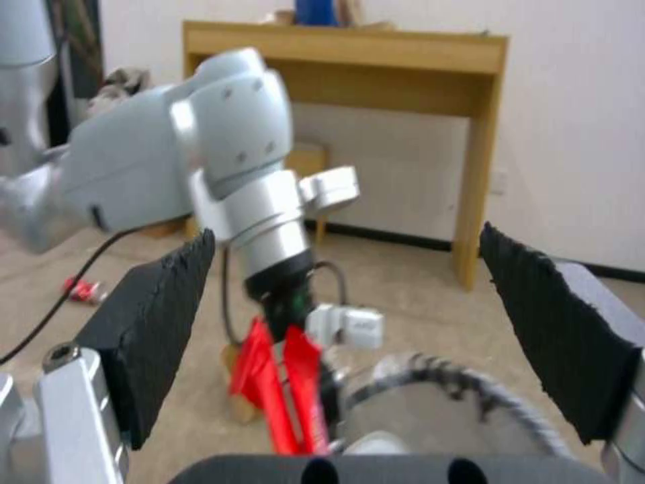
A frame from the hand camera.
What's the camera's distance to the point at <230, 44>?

About 146.8 centimeters.

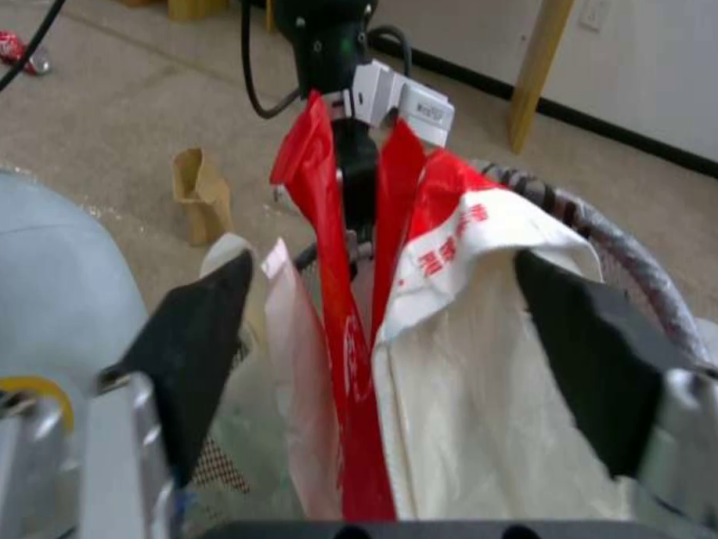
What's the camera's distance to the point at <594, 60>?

About 159.0 centimeters.

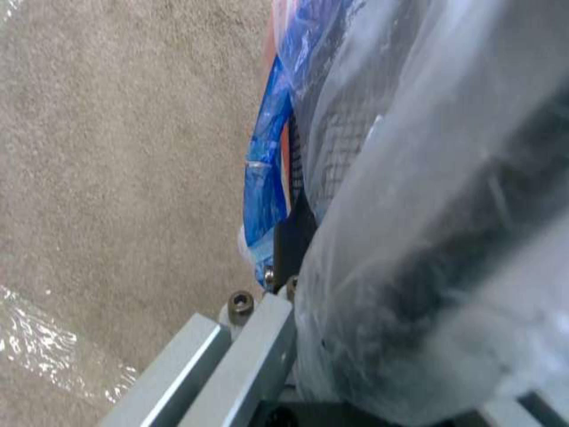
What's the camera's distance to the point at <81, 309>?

About 30.5 centimeters.

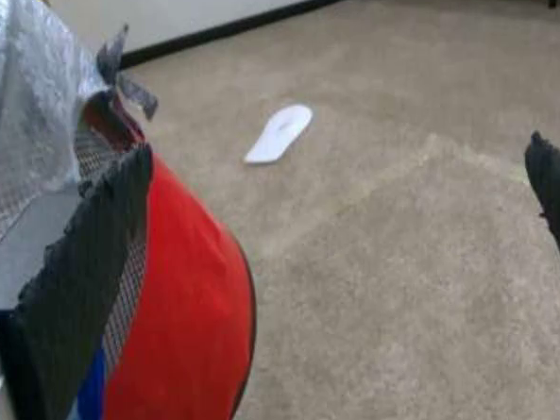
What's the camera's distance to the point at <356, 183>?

About 86.3 centimeters.

